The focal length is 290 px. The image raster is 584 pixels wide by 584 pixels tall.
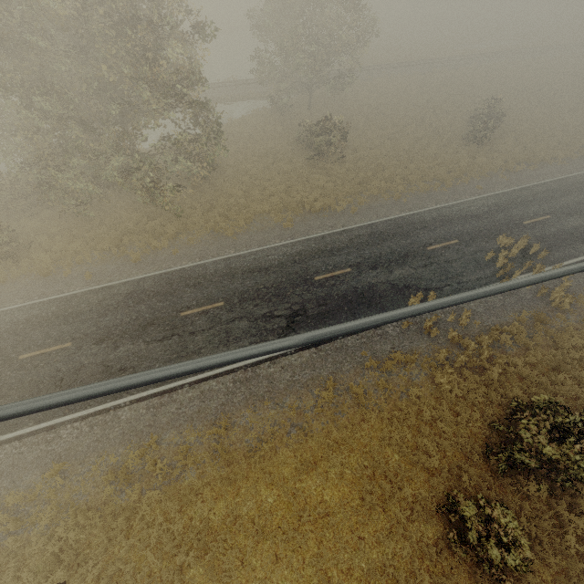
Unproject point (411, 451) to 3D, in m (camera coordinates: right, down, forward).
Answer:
(4.67, 6.20, 11.38)

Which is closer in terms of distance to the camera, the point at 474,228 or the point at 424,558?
the point at 424,558

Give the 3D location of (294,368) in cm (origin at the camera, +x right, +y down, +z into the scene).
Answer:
(10, 350, 1340)

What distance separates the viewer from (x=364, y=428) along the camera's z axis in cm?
1183

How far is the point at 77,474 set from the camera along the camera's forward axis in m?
10.9

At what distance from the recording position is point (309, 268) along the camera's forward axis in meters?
17.0

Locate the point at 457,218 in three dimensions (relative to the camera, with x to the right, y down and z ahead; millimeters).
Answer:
(11211, -4972, 19766)

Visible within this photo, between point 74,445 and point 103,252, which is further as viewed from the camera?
point 103,252

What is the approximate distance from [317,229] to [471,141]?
1955cm

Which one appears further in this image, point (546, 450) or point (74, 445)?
point (74, 445)

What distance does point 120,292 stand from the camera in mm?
16141

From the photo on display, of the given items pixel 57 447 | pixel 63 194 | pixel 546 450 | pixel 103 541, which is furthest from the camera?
pixel 63 194

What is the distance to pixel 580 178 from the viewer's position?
74.7 feet

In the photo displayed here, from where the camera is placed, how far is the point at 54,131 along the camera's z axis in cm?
1609

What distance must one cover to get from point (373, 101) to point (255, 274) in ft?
96.3

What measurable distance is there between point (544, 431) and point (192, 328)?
14.5 m

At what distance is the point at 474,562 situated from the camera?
927cm

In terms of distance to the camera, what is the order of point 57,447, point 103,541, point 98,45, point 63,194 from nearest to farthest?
1. point 103,541
2. point 57,447
3. point 98,45
4. point 63,194

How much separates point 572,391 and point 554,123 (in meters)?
30.5

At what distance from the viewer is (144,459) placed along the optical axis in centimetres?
1116

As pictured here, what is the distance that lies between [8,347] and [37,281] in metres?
4.64

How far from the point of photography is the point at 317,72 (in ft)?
88.8
